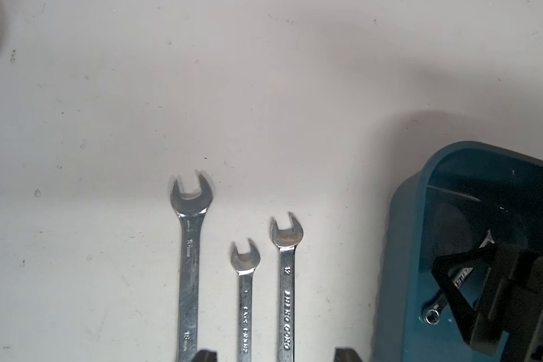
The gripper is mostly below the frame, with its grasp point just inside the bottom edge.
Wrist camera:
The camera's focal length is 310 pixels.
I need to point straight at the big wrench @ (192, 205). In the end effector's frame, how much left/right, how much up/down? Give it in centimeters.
Go 7 cm to the left and 4 cm down.
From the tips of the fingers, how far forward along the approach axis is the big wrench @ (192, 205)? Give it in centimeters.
15 cm from the fingertips.
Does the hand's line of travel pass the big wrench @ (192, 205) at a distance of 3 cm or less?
Nope
